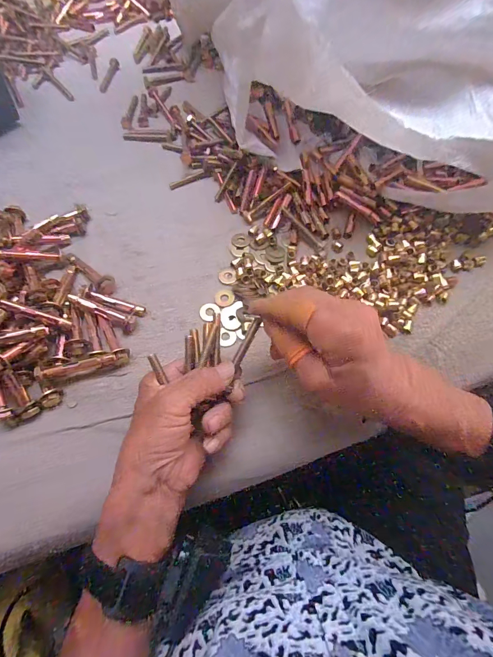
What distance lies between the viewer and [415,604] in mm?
228

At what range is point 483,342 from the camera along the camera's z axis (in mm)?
329

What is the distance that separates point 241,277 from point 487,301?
0.837ft

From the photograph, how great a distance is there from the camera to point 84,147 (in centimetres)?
41.2

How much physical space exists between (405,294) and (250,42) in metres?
0.287

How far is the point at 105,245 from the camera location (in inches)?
13.90

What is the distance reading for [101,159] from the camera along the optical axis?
1.339 feet

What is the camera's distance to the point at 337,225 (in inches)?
14.83

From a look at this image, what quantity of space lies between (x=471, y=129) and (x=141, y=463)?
386 mm

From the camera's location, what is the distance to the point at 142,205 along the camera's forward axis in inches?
15.19

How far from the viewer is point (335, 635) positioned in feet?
0.697

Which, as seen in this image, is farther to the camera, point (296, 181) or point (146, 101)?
point (146, 101)

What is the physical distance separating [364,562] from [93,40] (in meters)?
0.765

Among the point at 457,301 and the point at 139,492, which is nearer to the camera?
the point at 139,492

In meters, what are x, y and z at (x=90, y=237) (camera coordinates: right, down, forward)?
(-0.174, -0.101, 0.357)

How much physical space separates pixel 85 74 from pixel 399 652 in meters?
0.691

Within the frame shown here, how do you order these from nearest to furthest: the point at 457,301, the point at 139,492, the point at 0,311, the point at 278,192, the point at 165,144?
1. the point at 139,492
2. the point at 0,311
3. the point at 457,301
4. the point at 278,192
5. the point at 165,144

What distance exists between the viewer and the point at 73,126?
423 millimetres

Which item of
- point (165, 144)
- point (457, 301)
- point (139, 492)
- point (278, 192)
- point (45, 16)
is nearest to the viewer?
point (139, 492)

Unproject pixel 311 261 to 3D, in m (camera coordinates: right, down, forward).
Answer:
(0.069, -0.072, 0.352)

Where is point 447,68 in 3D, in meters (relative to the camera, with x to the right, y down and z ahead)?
(0.188, -0.245, 0.318)

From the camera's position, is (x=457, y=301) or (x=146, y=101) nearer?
(x=457, y=301)
